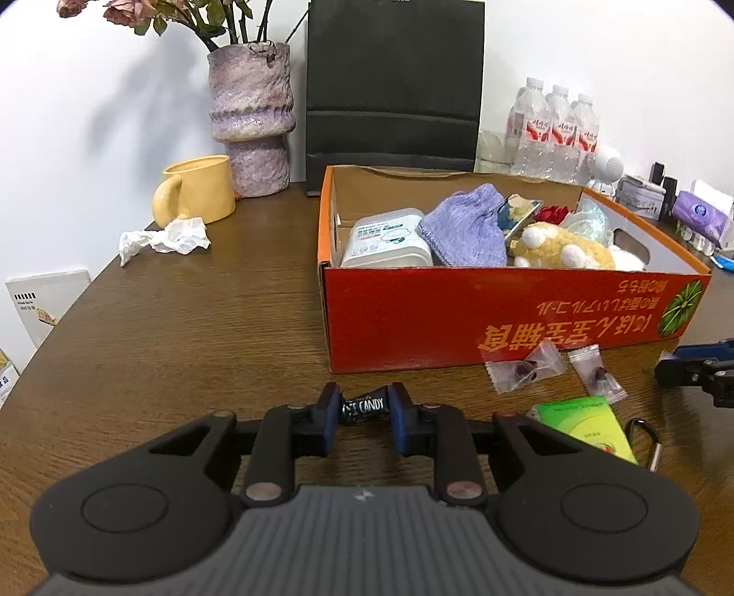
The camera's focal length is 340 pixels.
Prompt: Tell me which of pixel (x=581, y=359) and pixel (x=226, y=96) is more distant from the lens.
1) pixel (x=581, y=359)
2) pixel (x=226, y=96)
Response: 2

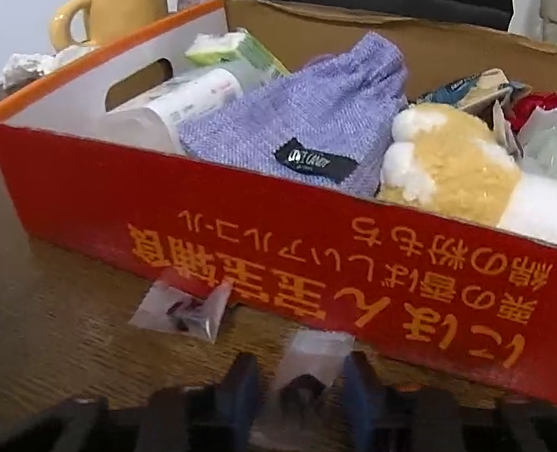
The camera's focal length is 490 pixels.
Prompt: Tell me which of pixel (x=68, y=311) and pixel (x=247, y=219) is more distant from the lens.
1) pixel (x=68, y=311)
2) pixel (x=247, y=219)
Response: 1

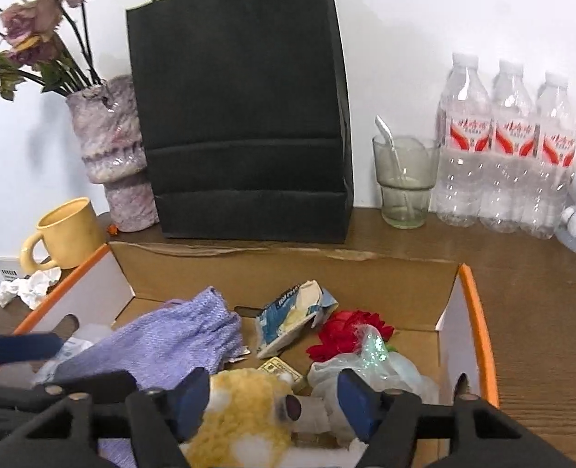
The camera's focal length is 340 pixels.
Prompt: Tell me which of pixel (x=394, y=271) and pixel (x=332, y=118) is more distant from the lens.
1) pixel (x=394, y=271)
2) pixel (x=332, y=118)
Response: 2

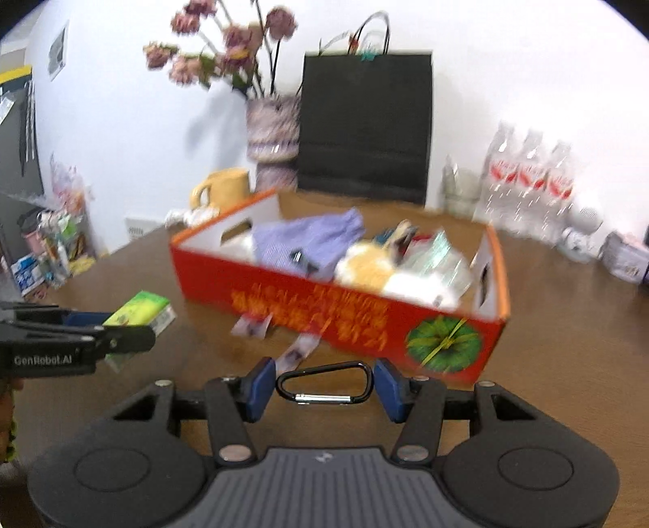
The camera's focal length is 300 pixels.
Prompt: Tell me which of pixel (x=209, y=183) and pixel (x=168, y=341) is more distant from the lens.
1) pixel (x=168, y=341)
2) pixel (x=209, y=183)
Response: 2

